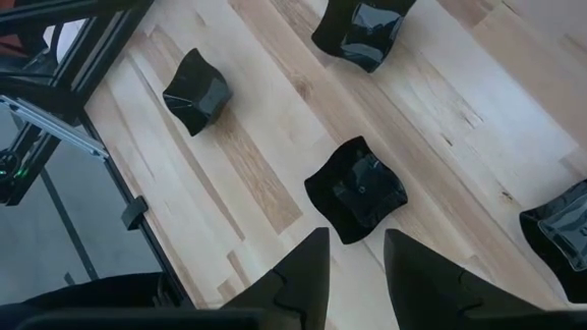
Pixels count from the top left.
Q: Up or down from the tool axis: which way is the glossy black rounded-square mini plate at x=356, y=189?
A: down
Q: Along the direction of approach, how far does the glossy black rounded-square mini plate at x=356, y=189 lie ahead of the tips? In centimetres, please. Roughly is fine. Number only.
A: 24
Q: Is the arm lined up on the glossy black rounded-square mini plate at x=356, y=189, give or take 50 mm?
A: No.
